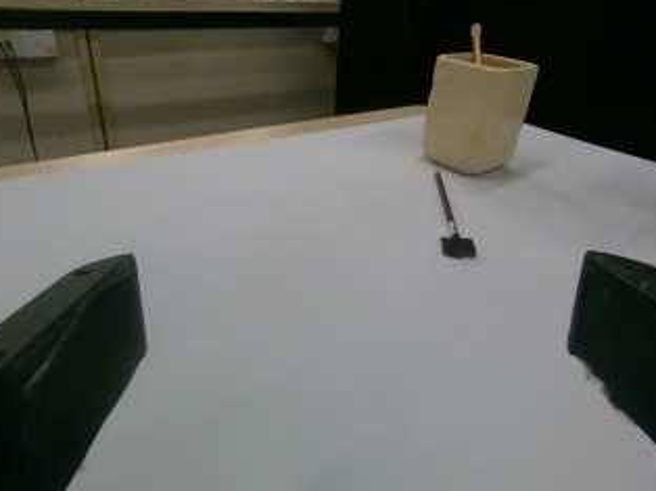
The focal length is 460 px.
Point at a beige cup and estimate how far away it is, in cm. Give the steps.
Location: (481, 92)
Endpoints: (429, 104), (522, 123)
Span in pixels = sqrt((522 - 429)^2 + (123 - 104)^2) = 95 px
Real span: about 9.6 cm
Depth = focal length * real span / span in pixels = 460 * 9.6 / 95 = 46.5 cm
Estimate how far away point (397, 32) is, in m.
1.44
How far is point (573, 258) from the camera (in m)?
0.35
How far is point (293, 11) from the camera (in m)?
1.28
